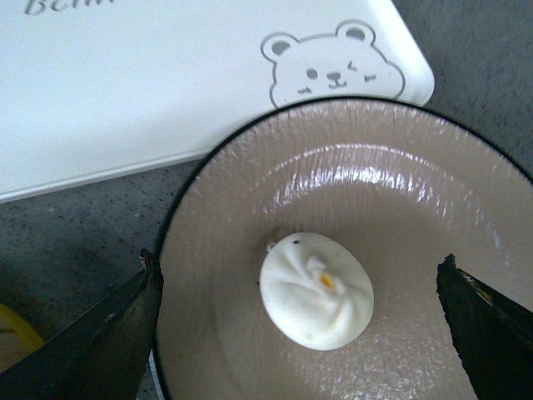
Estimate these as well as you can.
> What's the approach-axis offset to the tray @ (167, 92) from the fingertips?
18.4 centimeters.
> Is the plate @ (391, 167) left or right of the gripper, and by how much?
Right by 6.5 centimeters.
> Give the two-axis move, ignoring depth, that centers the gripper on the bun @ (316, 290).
Right by 1.5 centimeters, down by 4.3 centimeters.
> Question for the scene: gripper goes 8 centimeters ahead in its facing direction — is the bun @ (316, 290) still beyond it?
No.
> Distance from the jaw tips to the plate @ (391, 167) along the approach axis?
10.3 centimeters.
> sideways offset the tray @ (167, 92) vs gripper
Left by 8.3 centimeters.
